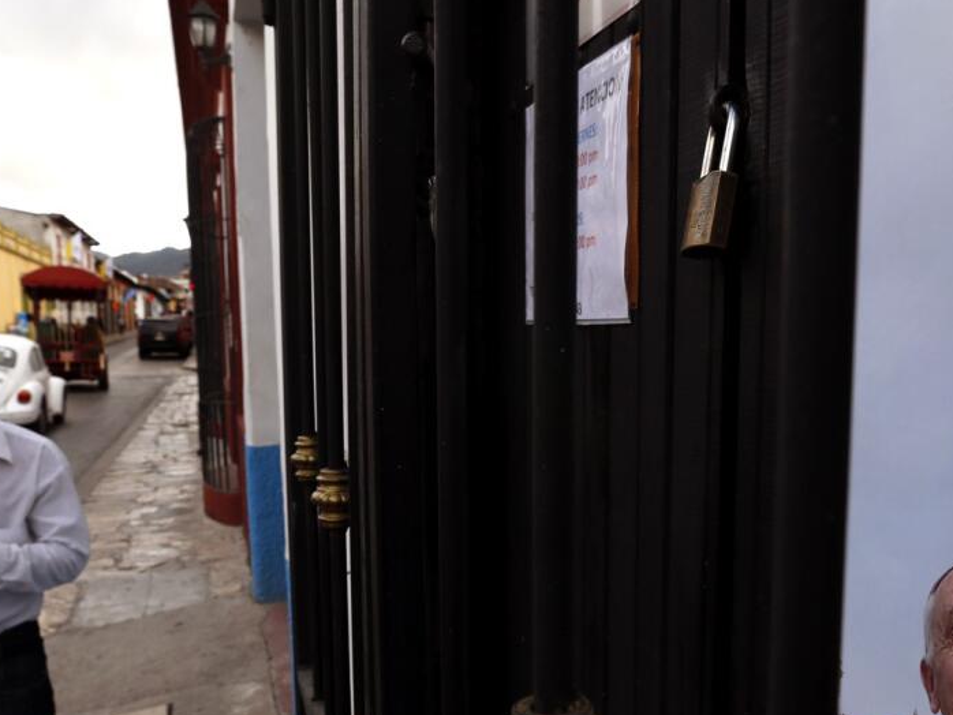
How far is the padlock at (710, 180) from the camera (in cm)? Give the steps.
Edge pixels: (728, 99), (703, 254)
Physical size ≈ 12.4 cm
Size in the image = √((728 - 703)² + (254 - 99)²) = 157 px
Focal length ≈ 1090 px
Depth = focal length · physical size / size in the image = 1090 · 12.4 / 157 = 86.1 cm
